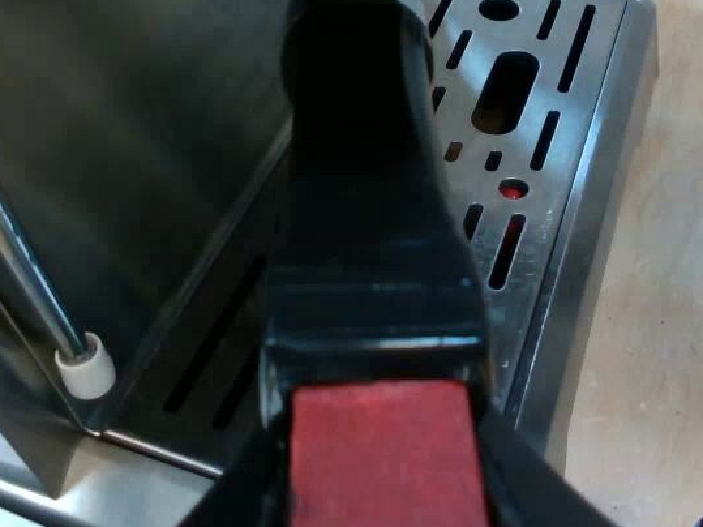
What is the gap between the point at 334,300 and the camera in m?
0.09

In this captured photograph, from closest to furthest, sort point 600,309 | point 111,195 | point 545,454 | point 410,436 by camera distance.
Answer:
point 410,436 < point 111,195 < point 545,454 < point 600,309

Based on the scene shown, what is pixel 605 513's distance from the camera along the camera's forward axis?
26.5 cm

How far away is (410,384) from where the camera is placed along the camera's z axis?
0.291 ft

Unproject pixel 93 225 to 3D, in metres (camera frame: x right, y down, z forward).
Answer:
(-0.065, -0.010, 0.200)

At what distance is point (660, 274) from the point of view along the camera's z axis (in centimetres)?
33.4

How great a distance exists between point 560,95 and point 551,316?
0.362 ft

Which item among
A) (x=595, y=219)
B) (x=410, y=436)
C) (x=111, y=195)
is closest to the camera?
(x=410, y=436)

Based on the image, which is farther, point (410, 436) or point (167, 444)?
point (167, 444)

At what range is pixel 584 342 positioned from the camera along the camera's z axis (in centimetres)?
27.4

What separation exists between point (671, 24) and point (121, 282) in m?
0.36

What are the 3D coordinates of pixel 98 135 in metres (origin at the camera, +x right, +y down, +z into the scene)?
(-0.061, -0.031, 0.192)

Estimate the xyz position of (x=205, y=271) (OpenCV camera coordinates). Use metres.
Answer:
(-0.049, 0.003, 0.264)

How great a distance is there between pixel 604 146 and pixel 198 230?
15.6cm

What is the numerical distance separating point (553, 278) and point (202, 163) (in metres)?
0.12

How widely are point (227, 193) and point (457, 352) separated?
197 mm

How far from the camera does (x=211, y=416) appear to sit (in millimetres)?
228

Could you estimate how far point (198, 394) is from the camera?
233 mm

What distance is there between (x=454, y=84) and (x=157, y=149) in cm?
15.1

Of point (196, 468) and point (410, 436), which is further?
point (196, 468)

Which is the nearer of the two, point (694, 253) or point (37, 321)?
point (37, 321)

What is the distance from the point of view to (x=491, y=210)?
283mm

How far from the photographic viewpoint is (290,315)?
90 millimetres
